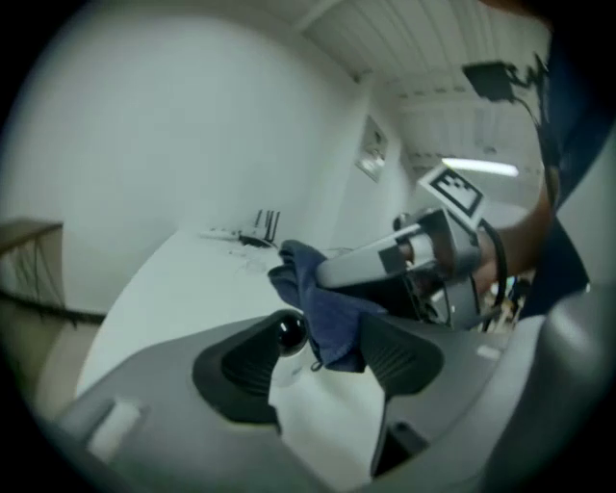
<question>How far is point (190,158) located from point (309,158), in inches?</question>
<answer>33.9 inches.</answer>
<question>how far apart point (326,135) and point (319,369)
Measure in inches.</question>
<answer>58.3 inches.</answer>
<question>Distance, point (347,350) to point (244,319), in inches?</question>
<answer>10.6 inches.</answer>
